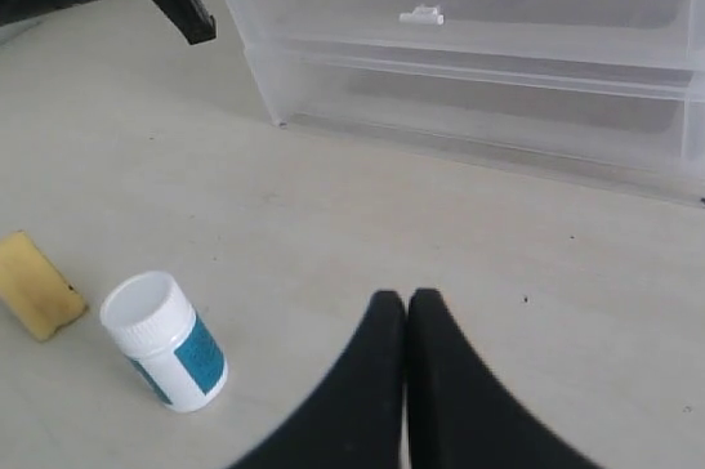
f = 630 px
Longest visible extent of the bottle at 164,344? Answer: Roughly 8 centimeters at its longest.
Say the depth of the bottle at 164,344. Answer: 30 centimeters.
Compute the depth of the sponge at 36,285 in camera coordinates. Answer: Somewhere near 39 centimeters.
